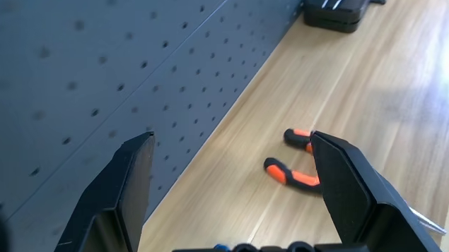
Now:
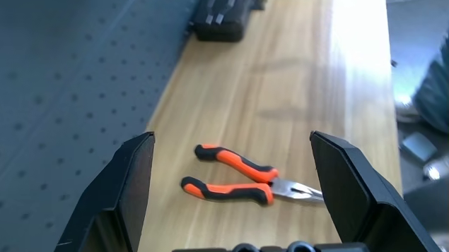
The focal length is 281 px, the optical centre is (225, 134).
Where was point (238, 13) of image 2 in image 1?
[357, 2]
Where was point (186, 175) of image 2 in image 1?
[270, 156]
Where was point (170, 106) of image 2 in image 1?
[264, 83]
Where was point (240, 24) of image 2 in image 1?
[357, 14]
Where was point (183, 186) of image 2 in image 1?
[266, 166]
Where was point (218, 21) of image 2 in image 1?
[333, 6]
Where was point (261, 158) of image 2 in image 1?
hidden
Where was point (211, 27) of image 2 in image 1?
[322, 12]
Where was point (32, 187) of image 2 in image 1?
[141, 126]
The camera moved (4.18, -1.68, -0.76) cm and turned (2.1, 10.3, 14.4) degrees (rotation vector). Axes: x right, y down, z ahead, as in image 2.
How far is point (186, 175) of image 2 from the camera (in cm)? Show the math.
Same point in image 1: (270, 156)
Lens distortion: small
With the camera's turn undone = (270, 156) rotated by (-2.1, -10.3, -14.4) degrees = (225, 160)
Disparity in x = 225 - 186 = 39 px
Pixels from centre = 225 - 225 = 0 px
Depth = (focal length * move right - pixels from centre * move ahead) / disparity = (281 * 4.18 - 0 * (-0.76)) / 39 = (1174.58 - 0) / 39 = 1174.58 / 39 = 30.1 cm
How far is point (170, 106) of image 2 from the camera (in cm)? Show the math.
Same point in image 1: (264, 83)
Lens distortion: small
With the camera's turn undone = (264, 83) rotated by (-2.1, -10.3, -14.4) degrees = (201, 92)
Disparity in x = 201 - 170 = 31 px
Pixels from centre = 201 - 225 = -24 px
Depth = (focal length * move right - pixels from centre * move ahead) / disparity = (281 * 4.18 - (-24) * (-0.76)) / 31 = (1174.58 - 18.24) / 31 = 1156.34 / 31 = 37.3 cm
